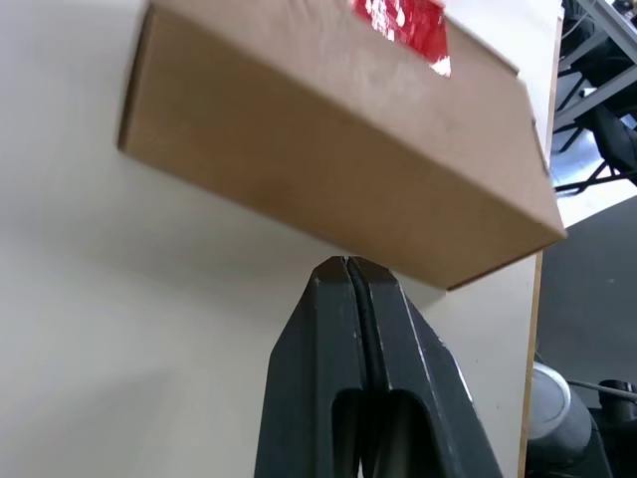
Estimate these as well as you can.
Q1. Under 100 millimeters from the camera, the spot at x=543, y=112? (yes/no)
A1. no

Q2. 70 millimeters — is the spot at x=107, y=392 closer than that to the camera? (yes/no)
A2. no

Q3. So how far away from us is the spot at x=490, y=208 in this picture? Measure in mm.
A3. 127 millimeters

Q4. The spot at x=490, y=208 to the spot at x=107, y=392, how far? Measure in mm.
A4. 121 millimeters

